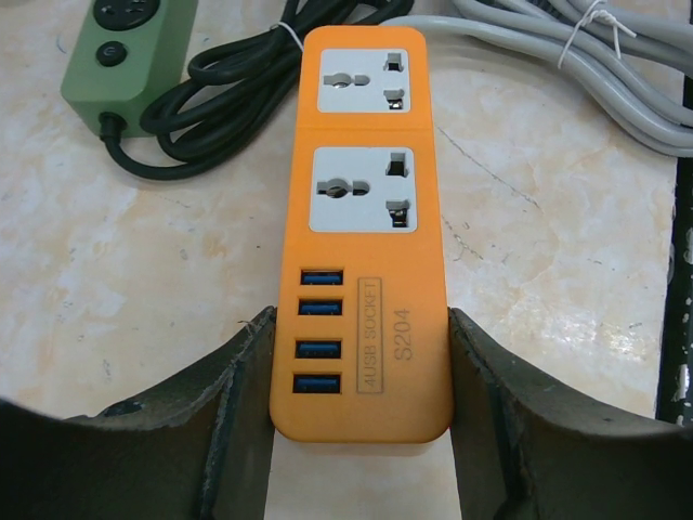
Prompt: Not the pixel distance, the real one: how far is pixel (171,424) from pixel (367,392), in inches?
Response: Approximately 2.6 in.

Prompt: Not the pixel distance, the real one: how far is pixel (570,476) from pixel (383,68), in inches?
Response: Approximately 6.0 in.

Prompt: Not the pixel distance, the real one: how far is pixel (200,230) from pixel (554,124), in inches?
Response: Approximately 7.5 in.

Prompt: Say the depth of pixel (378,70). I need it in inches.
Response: Approximately 6.8 in.

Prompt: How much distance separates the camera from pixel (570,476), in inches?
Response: Approximately 2.3 in.

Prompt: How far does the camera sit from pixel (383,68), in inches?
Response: Approximately 6.9 in.

